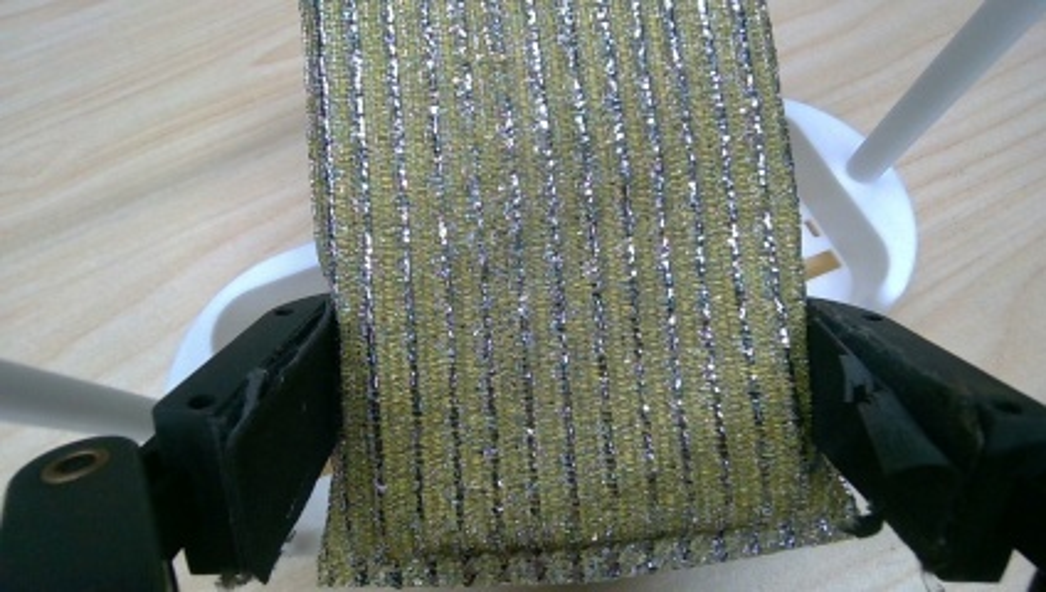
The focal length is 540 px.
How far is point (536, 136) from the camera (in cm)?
8.7
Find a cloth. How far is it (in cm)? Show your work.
Pixel: (556, 203)
Opposite edges: (334, 294), (802, 278)
Apparent span = √((802 − 334)² + (294 − 278)²) = 468 px
True span ≈ 7.5 cm
Distance = focal length × true span / apparent span = 540 × 7.5 / 468 = 8.7 cm
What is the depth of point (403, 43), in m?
0.09
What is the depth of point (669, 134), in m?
0.09
